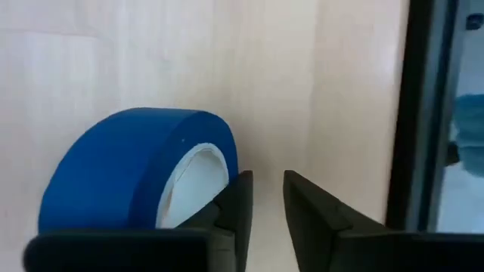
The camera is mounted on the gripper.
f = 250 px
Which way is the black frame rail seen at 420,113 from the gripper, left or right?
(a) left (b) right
b
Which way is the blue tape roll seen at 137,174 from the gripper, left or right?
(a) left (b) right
a
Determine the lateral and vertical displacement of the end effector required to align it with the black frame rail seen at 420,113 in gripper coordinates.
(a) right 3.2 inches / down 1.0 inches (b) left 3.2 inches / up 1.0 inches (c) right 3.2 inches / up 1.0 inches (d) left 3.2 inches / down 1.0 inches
c
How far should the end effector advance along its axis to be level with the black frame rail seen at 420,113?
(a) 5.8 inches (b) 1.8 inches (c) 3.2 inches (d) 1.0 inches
d
